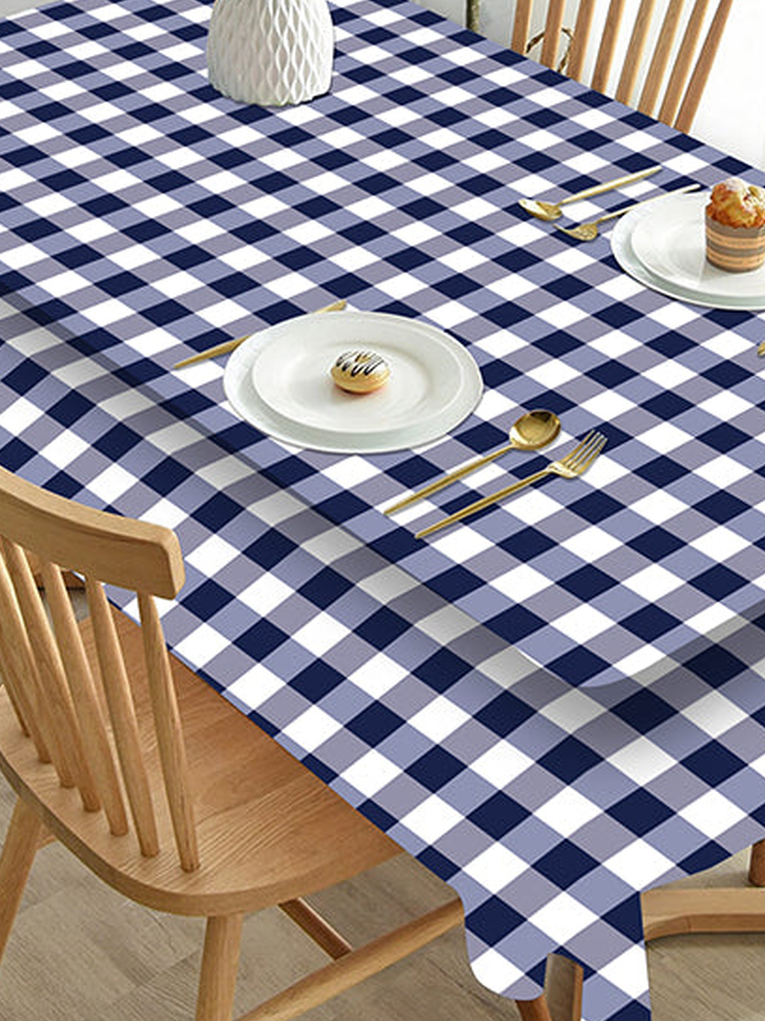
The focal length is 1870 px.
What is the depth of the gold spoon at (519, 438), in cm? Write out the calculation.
Edges: (380, 508), (559, 419)
Actual size parallel to the image plane: about 18.9 cm
Apparent size = sqrt((559 - 380)^2 + (508 - 419)^2) = 200 px
Distance = focal length * actual size / apparent size = 1870 * 18.9 / 200 = 176.7 cm
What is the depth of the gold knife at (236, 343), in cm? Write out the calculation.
Edges: (174, 367), (346, 302)
Actual size parallel to the image plane: about 18.2 cm
Apparent size = sqrt((346 - 174)^2 + (367 - 302)^2) = 184 px
Distance = focal length * actual size / apparent size = 1870 * 18.2 / 184 = 185.0 cm
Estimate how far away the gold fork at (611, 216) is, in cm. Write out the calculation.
Edges: (569, 236), (701, 186)
Actual size parallel to the image plane: about 15.8 cm
Apparent size = sqrt((701 - 569)^2 + (236 - 186)^2) = 141 px
Distance = focal length * actual size / apparent size = 1870 * 15.8 / 141 = 209.5 cm
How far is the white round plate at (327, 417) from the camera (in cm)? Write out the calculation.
Edges: (223, 382), (482, 382)
Actual size parallel to the image plane: about 25.2 cm
Apparent size = 482 - 223 = 259 px
Distance = focal length * actual size / apparent size = 1870 * 25.2 / 259 = 181.9 cm
